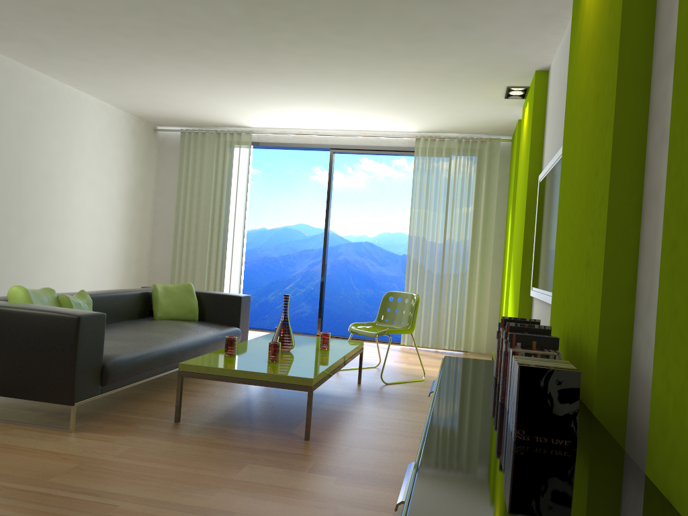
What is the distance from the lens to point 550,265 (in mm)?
3630

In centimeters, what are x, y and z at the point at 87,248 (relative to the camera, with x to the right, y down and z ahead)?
(-292, -11, 678)

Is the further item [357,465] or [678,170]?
[357,465]

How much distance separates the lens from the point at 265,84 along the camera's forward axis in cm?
572

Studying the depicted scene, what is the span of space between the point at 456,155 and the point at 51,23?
4.49 metres

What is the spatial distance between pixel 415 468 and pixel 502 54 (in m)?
3.88

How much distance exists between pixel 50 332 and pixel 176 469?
3.48 ft

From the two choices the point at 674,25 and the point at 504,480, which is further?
the point at 674,25

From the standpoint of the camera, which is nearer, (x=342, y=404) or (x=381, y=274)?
(x=342, y=404)

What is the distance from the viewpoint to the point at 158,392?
13.6 ft

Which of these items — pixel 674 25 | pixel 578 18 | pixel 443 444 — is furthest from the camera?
pixel 578 18

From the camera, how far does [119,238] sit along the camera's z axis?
24.2 feet

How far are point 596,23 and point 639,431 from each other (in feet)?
5.06

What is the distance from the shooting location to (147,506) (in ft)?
7.61

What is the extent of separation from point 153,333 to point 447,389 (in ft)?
9.48

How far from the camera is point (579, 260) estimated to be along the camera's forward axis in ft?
7.64

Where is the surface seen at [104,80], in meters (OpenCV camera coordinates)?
(-2.40, -1.78, 5.97)

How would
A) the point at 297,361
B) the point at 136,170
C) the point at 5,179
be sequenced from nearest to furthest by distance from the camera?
the point at 297,361 → the point at 5,179 → the point at 136,170

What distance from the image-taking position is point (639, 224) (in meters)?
1.89

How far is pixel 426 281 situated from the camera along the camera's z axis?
285 inches

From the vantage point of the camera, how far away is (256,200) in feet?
44.5

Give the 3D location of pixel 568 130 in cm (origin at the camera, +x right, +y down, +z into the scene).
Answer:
(107, -61, 286)

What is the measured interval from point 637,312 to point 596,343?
160 millimetres
